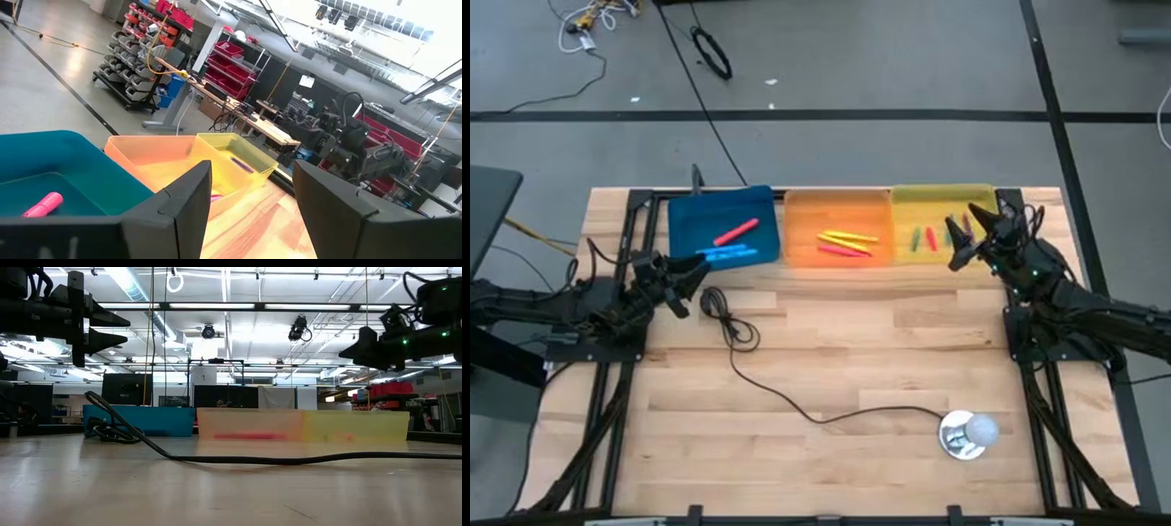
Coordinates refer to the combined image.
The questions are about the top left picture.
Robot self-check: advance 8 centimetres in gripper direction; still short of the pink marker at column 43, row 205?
yes
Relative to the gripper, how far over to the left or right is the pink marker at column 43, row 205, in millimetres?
That's 222 millimetres to the left.
